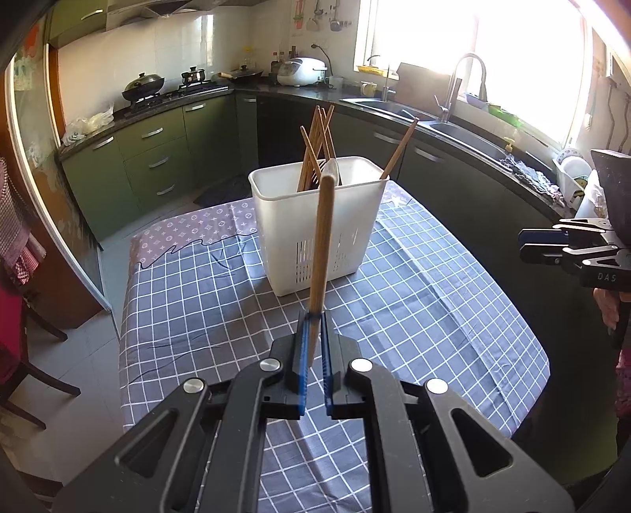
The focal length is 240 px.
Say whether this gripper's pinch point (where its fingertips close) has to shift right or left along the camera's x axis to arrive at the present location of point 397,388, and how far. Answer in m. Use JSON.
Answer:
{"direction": "right", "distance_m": 0.027}

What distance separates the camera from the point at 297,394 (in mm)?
71

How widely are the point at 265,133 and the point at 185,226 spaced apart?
119.8cm

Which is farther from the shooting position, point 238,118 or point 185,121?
point 238,118

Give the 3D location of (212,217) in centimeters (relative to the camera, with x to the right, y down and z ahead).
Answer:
(-19.1, -7.8, 43.0)

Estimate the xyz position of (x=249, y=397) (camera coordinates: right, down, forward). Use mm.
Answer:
(-19, 42, 62)

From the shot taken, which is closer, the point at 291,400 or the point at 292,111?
the point at 291,400

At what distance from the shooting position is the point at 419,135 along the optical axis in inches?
28.76

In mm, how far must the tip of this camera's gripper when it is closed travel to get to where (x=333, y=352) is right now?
42

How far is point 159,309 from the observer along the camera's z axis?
28.9cm

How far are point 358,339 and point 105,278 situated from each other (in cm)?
160.0

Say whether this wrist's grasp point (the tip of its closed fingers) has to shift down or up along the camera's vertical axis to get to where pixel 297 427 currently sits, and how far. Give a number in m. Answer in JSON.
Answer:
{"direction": "down", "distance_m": 0.140}

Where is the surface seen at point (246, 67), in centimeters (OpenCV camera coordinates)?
(-53.0, -151.9, 143.8)

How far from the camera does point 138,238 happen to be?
1.273 feet

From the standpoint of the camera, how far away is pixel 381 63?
45.48 inches

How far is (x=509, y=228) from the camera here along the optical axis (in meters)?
0.628

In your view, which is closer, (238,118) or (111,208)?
(111,208)

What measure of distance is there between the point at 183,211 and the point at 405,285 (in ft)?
5.496

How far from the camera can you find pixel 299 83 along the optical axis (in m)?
1.254

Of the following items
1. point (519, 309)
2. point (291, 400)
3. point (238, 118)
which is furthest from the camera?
point (238, 118)

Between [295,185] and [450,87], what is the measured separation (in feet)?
3.789

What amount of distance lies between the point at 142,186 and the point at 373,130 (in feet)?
4.753

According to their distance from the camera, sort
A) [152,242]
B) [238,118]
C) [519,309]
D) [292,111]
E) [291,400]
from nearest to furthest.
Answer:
1. [291,400]
2. [152,242]
3. [519,309]
4. [292,111]
5. [238,118]

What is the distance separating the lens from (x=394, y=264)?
1.228ft

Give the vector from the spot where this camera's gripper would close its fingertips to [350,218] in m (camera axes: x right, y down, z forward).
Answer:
(0.041, -0.078, 0.130)

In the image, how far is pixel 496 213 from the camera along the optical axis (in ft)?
2.119

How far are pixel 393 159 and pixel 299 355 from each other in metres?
0.214
